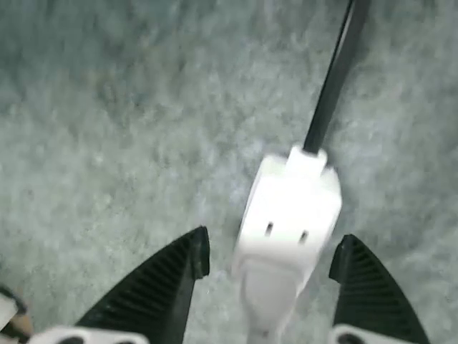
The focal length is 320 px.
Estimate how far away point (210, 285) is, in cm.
17.5
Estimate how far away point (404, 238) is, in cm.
13.4
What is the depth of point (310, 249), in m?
0.117
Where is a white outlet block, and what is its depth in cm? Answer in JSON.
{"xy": [290, 208], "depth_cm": 11.1}
